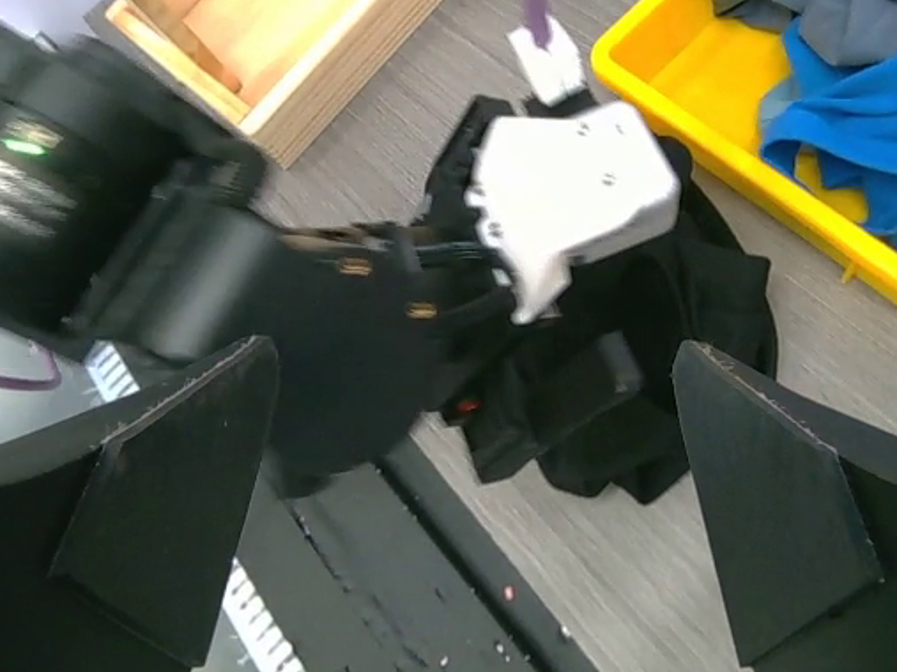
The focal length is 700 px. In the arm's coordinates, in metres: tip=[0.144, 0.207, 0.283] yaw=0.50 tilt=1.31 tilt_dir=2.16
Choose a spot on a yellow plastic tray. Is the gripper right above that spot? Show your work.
Yellow plastic tray: pixel (696, 71)
Spot straight below the gripper: (617, 492)
Offset right in the image ~ 0.072 m
Offset up in the image ~ 0.274 m
Image right, in the arm's axes = (cos(yaw), sin(yaw)) = (cos(0.50), sin(0.50)) = (0.878, 0.479)
Image up, in the arm's axes = (-sin(yaw), cos(yaw)) = (-0.479, 0.878)
Move = offset right * image right + offset up * image up = 0.072 * (0.878, 0.479) + 0.274 * (-0.479, 0.878) = (-0.068, 0.275) m
Target = tip + move = (0.144, 0.207) + (-0.068, 0.275) = (0.076, 0.482) m
Length of the move = sqrt((-0.068)**2 + 0.275**2) = 0.283 m
Lined up (within 0.02 m)? 0.283 >= 0.02, so no
